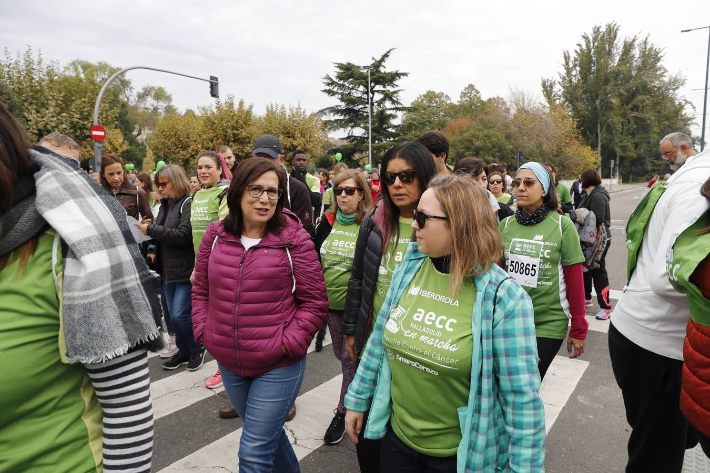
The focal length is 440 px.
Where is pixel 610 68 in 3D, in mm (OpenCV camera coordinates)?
(28801, -19013, 49406)

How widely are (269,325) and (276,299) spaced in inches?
5.9

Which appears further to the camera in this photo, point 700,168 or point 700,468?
point 700,468

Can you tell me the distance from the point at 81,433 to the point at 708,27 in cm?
2799

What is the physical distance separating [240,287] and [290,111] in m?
29.0

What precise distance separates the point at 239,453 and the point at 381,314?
1.07 meters

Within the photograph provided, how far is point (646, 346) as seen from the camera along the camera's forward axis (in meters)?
2.25

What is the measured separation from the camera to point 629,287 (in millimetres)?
2486

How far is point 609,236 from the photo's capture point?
7.04 meters

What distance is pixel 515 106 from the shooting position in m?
39.7

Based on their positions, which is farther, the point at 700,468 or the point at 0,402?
the point at 700,468

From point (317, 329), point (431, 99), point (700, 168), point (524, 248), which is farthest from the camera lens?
point (431, 99)

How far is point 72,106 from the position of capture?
837 inches

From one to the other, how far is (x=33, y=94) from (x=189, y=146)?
37.7ft

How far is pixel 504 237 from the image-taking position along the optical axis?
11.1ft

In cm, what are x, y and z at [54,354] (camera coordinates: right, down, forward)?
(-78, 31, 114)

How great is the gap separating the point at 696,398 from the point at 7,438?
2.14 m

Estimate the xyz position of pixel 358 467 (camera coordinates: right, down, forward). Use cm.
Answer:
(3, 166, 315)

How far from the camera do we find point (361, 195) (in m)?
3.69

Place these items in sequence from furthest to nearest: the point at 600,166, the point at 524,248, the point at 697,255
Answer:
the point at 600,166, the point at 524,248, the point at 697,255

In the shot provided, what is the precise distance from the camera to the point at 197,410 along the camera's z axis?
390cm

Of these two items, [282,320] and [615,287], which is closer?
[282,320]

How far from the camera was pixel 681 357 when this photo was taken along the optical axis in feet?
7.03
